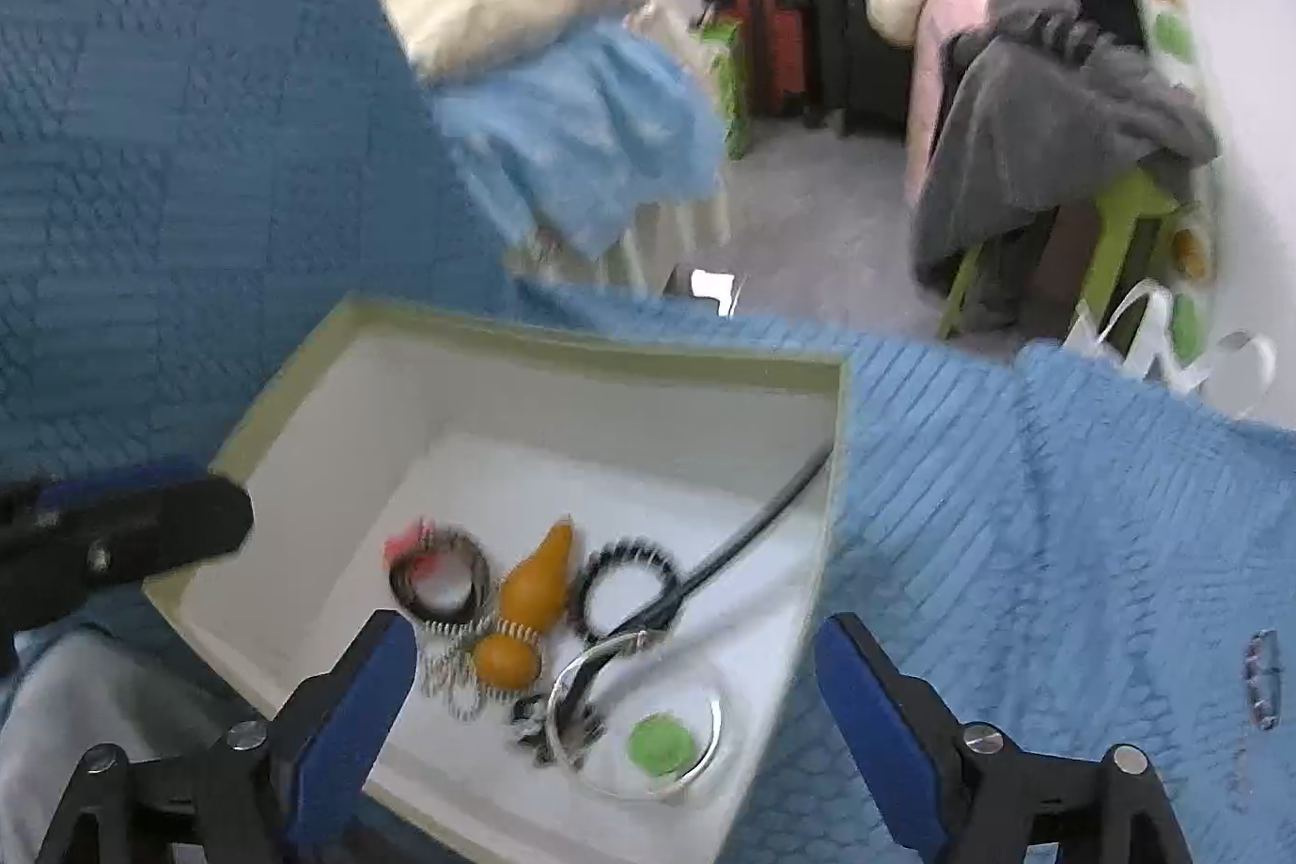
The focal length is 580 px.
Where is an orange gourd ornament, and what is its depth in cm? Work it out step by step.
Pixel: (532, 595)
Edge pixels: (499, 592), (560, 614)
Span in pixels = √((560 − 499)² + (614 − 592)²) = 65 px
Real span ≈ 2.9 cm
Distance from the camera = focal length × real span / span in pixels = 580 × 2.9 / 65 = 25.9 cm
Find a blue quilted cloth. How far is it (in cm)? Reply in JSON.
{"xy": [595, 128], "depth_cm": 46.3}
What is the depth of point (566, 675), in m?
0.24
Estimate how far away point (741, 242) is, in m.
1.09
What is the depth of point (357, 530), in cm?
30.3
